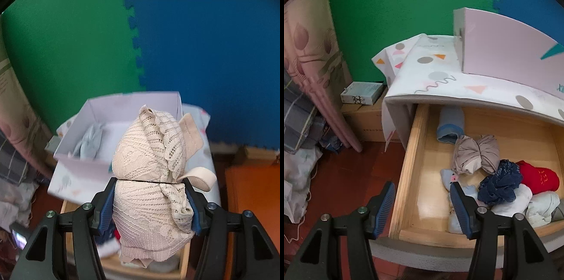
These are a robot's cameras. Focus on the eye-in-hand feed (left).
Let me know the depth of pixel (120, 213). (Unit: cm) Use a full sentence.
From where the picture was taken, pixel (120, 213) is about 8.7 cm away.
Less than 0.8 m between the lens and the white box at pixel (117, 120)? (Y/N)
Y
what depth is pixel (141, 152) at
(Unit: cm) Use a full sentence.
Pixel (141, 152) lies at roughly 9.7 cm from the camera.
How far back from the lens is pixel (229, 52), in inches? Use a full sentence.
From the viewpoint of this photo, pixel (229, 52) is 11.1 in away.
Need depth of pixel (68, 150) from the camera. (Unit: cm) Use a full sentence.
From where the picture was taken, pixel (68, 150) is about 31.1 cm away.
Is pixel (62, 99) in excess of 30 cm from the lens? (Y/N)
Y
